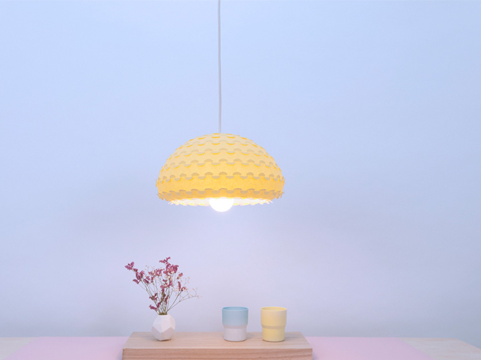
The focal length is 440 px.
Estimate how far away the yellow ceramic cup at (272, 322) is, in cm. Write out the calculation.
Edges: (273, 306), (273, 342)
Physical size ≈ 14.5 cm
Size in pixels = 342 - 306 = 36 px
Depth = focal length × physical size / size in pixels = 440 × 14.5 / 36 = 177.2 cm
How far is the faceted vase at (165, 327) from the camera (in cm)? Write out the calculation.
Edges: (163, 314), (163, 340)
Physical size ≈ 10.8 cm
Size in pixels = 340 - 314 = 26 px
Depth = focal length × physical size / size in pixels = 440 × 10.8 / 26 = 182.8 cm
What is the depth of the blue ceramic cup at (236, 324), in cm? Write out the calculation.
Edges: (235, 306), (235, 341)
Physical size ≈ 14.7 cm
Size in pixels = 341 - 306 = 35 px
Depth = focal length × physical size / size in pixels = 440 × 14.7 / 35 = 184.8 cm
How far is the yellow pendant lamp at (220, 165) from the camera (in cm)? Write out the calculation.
Edges: (156, 181), (284, 179)
Physical size ≈ 38.5 cm
Size in pixels = √((284 - 156)² + (181 - 179)²) = 128 px
Depth = focal length × physical size / size in pixels = 440 × 38.5 / 128 = 132.3 cm
